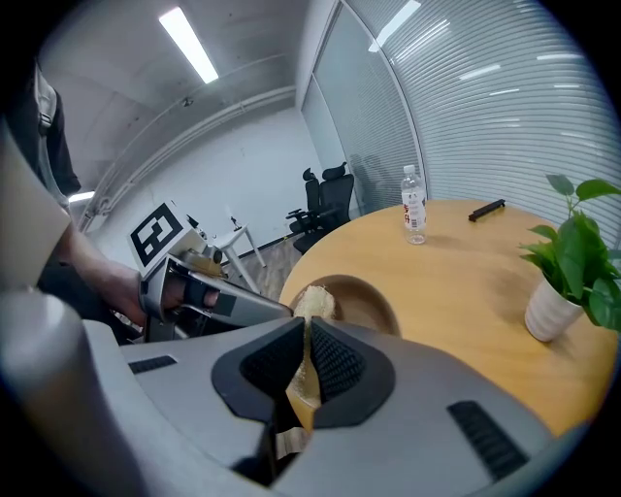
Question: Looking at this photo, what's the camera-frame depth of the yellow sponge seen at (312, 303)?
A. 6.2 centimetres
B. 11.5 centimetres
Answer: B

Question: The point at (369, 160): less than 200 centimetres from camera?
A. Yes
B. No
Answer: A

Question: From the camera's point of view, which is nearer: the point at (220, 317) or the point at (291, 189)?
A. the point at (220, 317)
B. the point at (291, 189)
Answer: A

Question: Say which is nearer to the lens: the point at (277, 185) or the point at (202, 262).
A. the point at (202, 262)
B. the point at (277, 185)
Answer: A

